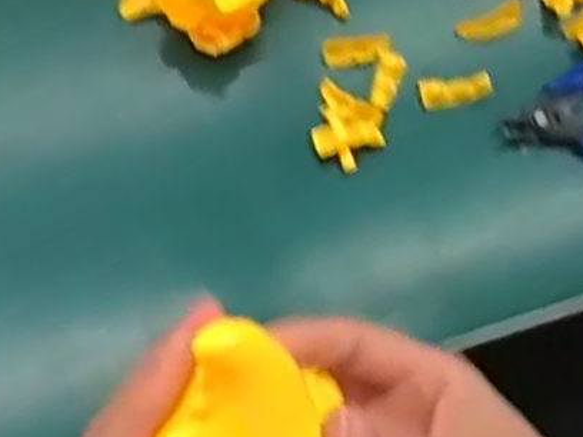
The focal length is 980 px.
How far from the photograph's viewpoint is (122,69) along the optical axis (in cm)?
50.3

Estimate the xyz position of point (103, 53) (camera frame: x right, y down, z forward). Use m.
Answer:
(-0.094, -0.083, 0.492)

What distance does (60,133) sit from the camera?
0.500 metres

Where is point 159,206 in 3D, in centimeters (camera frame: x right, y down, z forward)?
(-7.2, -0.7, 53.9)

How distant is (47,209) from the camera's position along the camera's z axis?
51.0 centimetres

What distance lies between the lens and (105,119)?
50.7 centimetres

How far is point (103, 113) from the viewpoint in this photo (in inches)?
19.93

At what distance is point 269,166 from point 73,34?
0.439 ft

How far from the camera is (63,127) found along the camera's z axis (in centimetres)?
50.0

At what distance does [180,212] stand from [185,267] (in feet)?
0.106

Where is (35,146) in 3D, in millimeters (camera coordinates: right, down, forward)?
(-128, -36, 495)

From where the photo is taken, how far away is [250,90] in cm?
52.1

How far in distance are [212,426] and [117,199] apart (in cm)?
29.6

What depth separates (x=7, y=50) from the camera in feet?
1.534

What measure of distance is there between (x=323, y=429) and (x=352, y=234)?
331 mm

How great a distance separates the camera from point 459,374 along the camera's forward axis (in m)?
0.316
